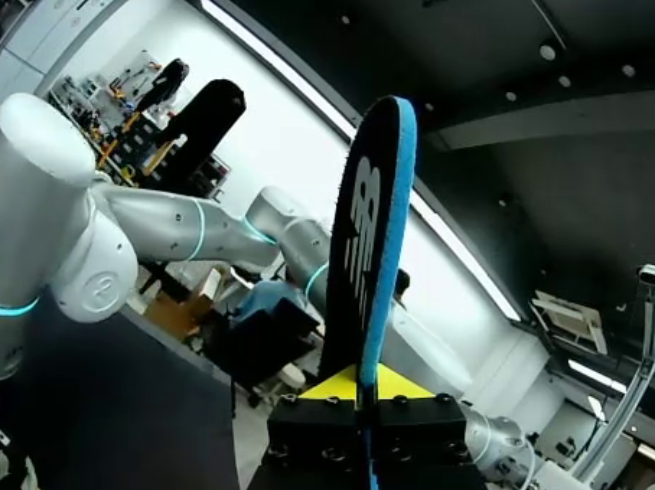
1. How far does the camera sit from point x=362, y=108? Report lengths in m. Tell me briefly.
The z-distance from the camera to point x=362, y=108 is 2.940 m.
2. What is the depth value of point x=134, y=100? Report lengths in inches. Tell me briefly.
Relative to the camera, point x=134, y=100 sits at a depth of 99.8 in.
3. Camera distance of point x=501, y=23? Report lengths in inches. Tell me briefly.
The camera is separated from point x=501, y=23 by 57.2 in.
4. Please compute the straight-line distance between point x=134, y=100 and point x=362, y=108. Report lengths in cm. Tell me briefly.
The vector from point x=134, y=100 to point x=362, y=108 has a length of 250.5 cm.
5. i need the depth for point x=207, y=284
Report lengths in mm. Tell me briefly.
Measured from the camera, point x=207, y=284 is 2522 mm away.
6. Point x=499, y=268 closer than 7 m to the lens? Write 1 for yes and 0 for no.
1
